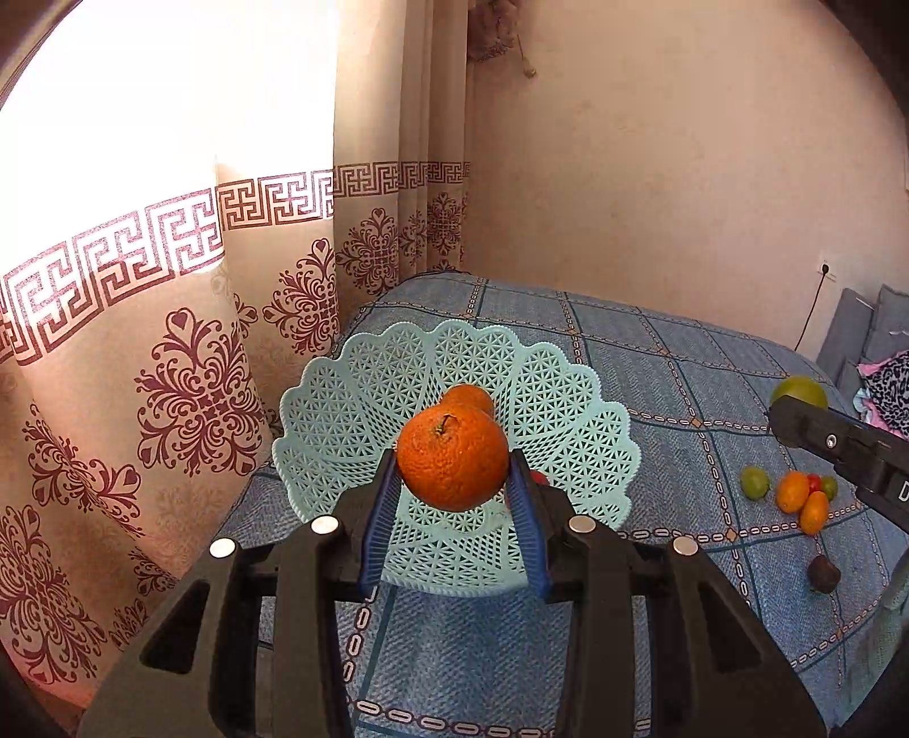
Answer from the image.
- Work out how far the pale blue lattice basket is from the camera's viewpoint. In cm, please. Number only.
= 24.1
- between the smaller orange at x=462, y=390 and the orange fruit at x=453, y=449 which is further from camera
= smaller orange
- Grasp planning: width of the orange fruit at x=453, y=449 in cm? Number only.
= 3.5
- Distance from the pale blue lattice basket at x=351, y=403 to the orange fruit at x=453, y=449 in cm? Number only.
= 15.6
